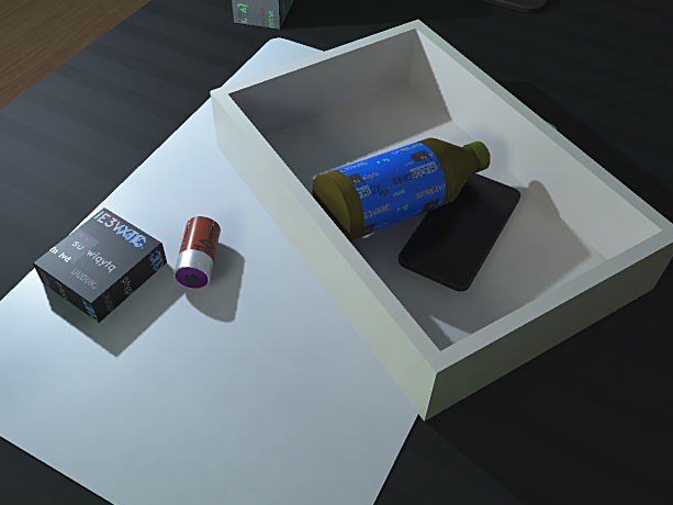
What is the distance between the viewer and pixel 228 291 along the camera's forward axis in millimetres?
642

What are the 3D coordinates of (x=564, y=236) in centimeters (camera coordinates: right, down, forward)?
(22.2, -1.5, 69.1)

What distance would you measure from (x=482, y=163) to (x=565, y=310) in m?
0.192

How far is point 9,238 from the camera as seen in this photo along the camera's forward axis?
26.69 inches

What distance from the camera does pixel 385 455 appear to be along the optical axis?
0.544 m

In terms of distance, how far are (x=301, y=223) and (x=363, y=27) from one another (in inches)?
15.96

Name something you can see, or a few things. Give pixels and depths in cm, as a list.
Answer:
- battery (197,253): 62.8 cm
- phone (460,233): 67.9 cm
- box (101,264): 62.1 cm
- bottle (396,184): 63.1 cm

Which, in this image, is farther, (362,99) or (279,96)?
(362,99)

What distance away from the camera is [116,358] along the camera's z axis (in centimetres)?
59.3

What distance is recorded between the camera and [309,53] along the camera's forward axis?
0.885 meters

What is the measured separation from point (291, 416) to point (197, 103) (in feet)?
1.369

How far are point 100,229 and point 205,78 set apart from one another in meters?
0.284

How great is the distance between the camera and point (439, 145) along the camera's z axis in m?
0.663

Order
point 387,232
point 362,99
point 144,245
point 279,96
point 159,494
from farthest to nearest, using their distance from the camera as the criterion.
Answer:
point 362,99, point 279,96, point 387,232, point 144,245, point 159,494

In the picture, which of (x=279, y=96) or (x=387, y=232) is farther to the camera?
(x=279, y=96)

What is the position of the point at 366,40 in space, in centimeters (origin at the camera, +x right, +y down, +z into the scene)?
(3.2, -23.3, 77.4)

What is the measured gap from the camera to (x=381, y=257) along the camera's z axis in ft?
2.192

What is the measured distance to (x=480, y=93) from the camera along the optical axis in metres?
0.738
